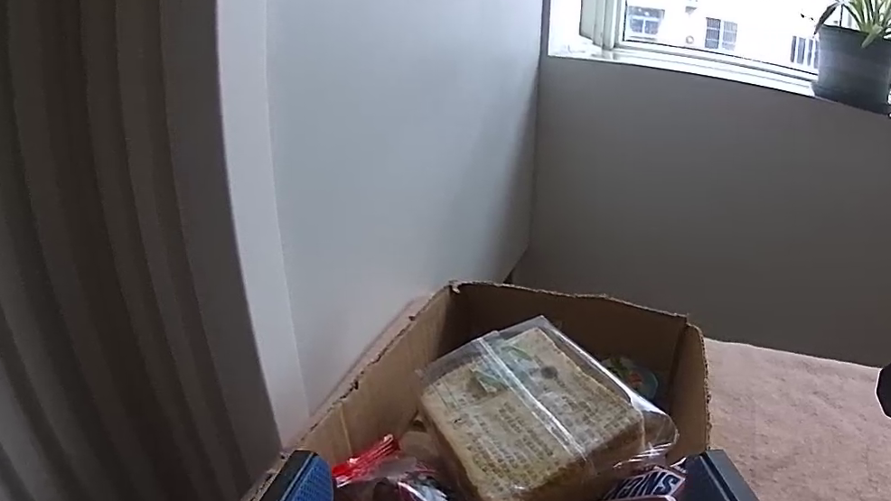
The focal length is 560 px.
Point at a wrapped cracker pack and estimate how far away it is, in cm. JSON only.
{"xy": [539, 422], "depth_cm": 24.6}
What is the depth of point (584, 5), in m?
1.335
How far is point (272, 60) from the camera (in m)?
0.246
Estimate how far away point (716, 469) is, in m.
0.097
